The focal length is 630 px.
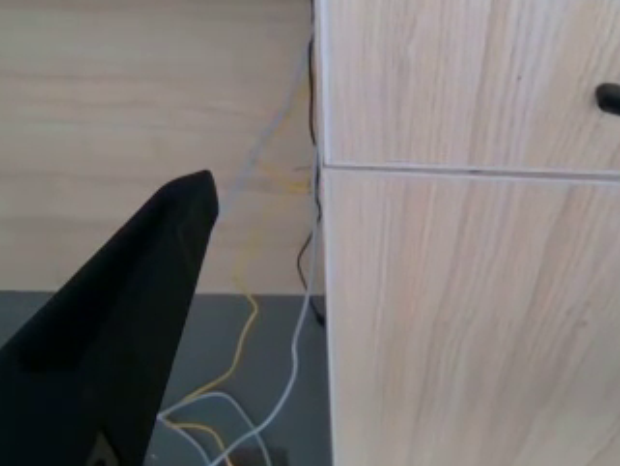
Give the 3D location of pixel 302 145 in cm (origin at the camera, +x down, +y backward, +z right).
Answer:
(-13.3, -99.1, -0.8)

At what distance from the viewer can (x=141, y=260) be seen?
100 mm

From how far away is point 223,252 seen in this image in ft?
3.965

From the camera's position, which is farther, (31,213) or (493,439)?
(31,213)

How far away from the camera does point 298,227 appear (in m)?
1.131

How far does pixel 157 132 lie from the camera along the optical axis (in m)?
1.004

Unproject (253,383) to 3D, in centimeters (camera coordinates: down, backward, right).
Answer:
(26.8, -116.5, -9.3)

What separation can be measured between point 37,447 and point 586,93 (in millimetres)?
363

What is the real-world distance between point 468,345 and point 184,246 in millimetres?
473

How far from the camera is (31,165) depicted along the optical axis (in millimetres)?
1086

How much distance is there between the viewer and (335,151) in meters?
0.415

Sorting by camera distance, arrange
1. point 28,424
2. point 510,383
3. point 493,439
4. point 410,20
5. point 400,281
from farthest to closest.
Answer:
1. point 493,439
2. point 510,383
3. point 400,281
4. point 410,20
5. point 28,424

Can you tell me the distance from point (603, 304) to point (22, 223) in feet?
3.335

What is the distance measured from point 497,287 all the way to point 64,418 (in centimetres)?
45.0

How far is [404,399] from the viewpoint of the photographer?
620 mm

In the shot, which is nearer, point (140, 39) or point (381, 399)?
point (381, 399)

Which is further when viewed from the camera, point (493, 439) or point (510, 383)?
point (493, 439)

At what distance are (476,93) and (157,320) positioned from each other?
1.005 ft

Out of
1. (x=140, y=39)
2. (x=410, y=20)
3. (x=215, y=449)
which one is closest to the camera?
(x=410, y=20)

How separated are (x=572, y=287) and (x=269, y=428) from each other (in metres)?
0.752

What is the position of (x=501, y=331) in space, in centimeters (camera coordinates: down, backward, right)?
(8.6, -53.1, 16.5)

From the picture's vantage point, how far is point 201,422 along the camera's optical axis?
1.135 m

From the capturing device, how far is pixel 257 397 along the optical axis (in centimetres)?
115.0
